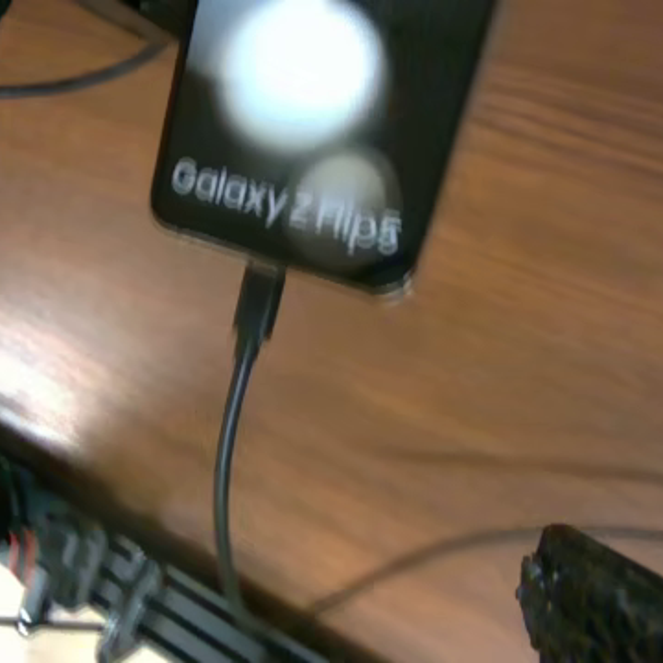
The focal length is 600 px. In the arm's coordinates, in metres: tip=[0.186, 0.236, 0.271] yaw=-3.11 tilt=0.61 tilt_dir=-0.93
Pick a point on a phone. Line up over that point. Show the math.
Phone: at (323, 83)
Going straight down, the gripper lands at: (428, 418)
Gap right in the picture ≈ 0.002 m
Gap up in the picture ≈ 0.093 m
Picture right, in the arm's axes = (cos(yaw), sin(yaw)) = (cos(-3.11), sin(-3.11)) = (-1.000, -0.032)
Picture up, in the arm's axes = (-sin(yaw), cos(yaw)) = (0.032, -1.000)
Move = gap right × picture right + gap up × picture up = 0.002 × (-1.000, -0.032) + 0.093 × (0.032, -1.000) = (0.001, -0.093) m
Target = tip + move = (0.186, 0.236) + (0.001, -0.093) = (0.187, 0.143) m
Length of the move = √(0.001² + (-0.093)²) = 0.093 m
Already lined up (within 0.02 m)? 0.093 ≥ 0.02, so no
